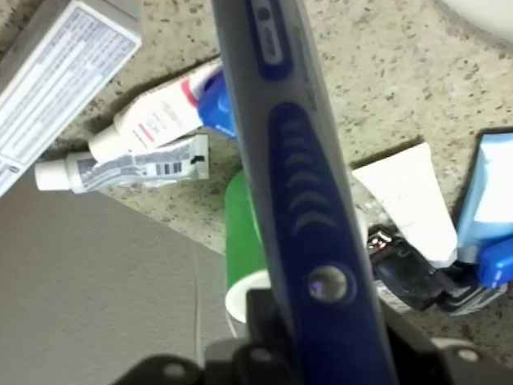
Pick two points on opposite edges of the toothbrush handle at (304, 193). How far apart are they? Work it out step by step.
Actual size: about 2.3 cm
Endpoints: (254, 206), (347, 184)
Size in the image = sqrt((347 - 254)^2 + (206 - 184)^2) = 96 px
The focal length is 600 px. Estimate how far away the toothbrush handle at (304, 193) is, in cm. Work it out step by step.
Distance from the camera = focal length * actual size / size in the image = 600 * 2.3 / 96 = 14.4 cm
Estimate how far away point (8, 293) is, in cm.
132.8
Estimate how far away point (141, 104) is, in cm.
30.8
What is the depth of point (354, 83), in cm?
30.9
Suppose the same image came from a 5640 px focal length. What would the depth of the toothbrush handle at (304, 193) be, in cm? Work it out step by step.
Distance from the camera = focal length * actual size / size in the image = 5640 * 2.3 / 96 = 135.1 cm
